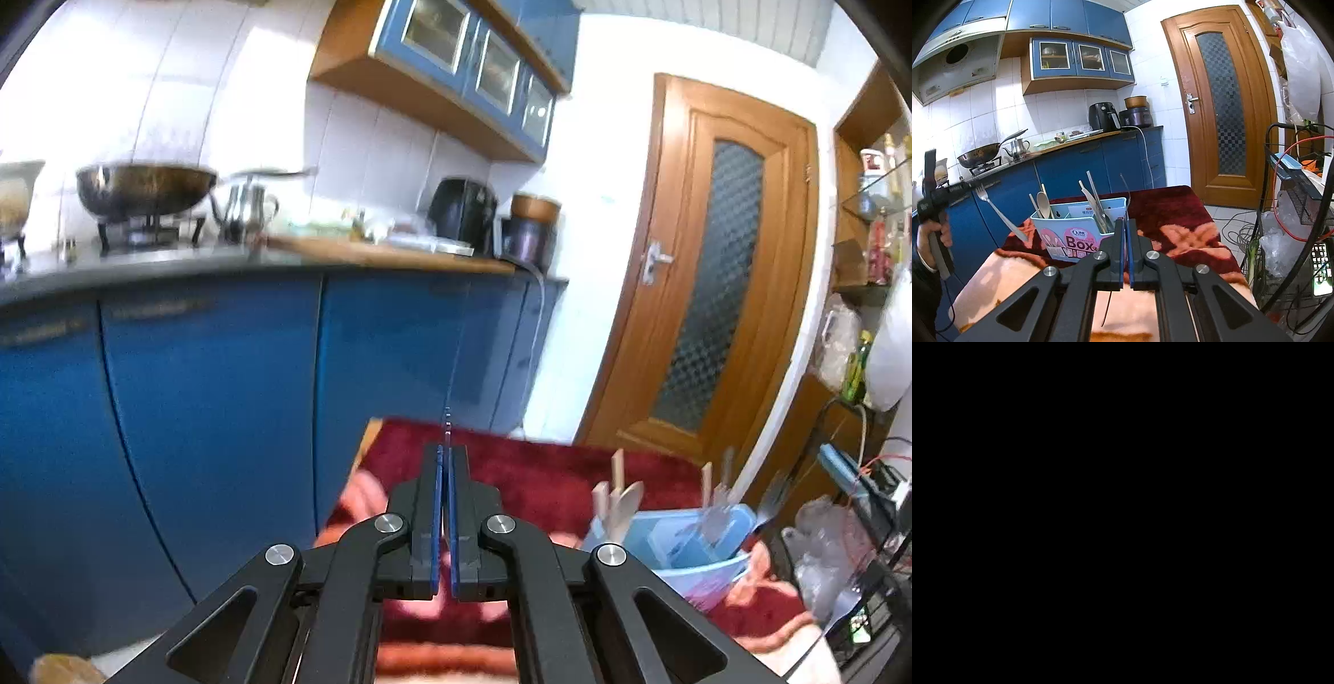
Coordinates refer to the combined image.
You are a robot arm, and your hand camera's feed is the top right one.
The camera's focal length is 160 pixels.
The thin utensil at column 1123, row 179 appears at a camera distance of 122.8 centimetres.
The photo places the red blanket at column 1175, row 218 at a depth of 37.7 centimetres.
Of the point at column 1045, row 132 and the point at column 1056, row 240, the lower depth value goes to the point at column 1056, row 240.
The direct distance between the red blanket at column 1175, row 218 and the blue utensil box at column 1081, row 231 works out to 23.2 centimetres.
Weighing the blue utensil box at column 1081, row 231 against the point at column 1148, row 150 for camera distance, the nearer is the blue utensil box at column 1081, row 231.
